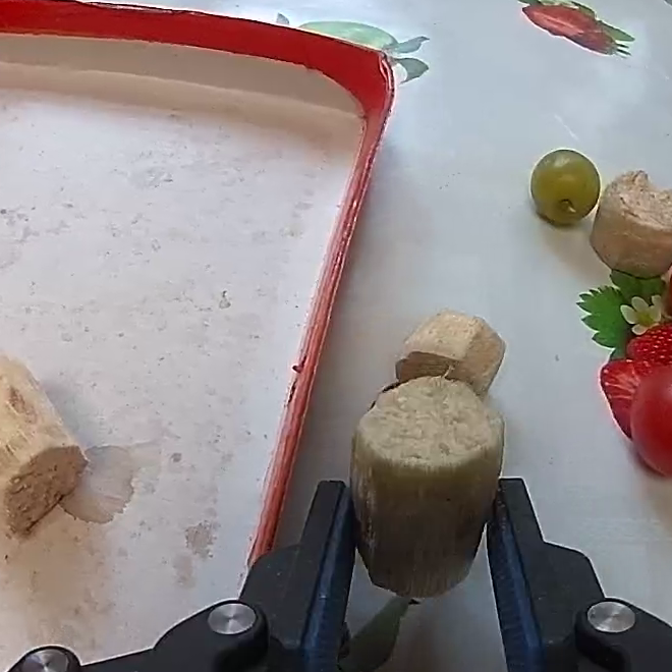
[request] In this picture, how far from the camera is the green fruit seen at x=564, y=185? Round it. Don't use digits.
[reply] Twenty-one centimetres
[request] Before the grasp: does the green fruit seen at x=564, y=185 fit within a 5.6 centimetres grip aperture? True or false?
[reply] True
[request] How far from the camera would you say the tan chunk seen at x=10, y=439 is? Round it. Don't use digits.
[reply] Eleven centimetres
